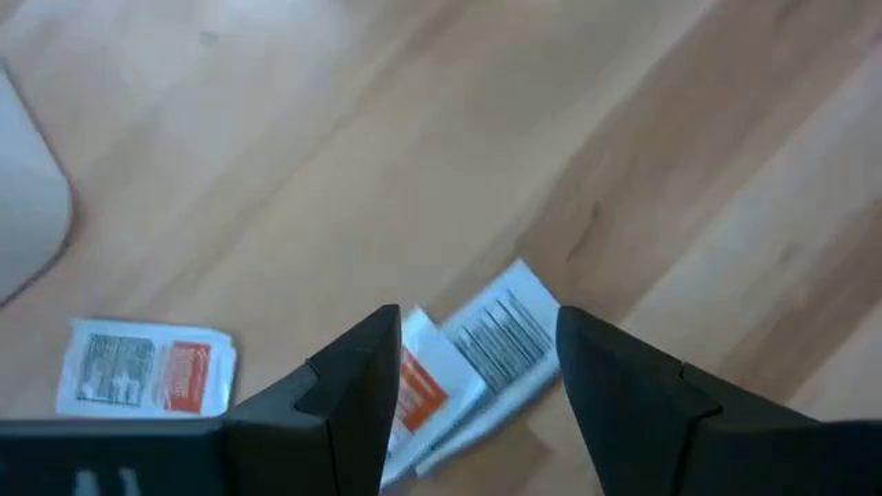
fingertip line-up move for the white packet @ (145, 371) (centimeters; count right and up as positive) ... [-11.2, -3.4]
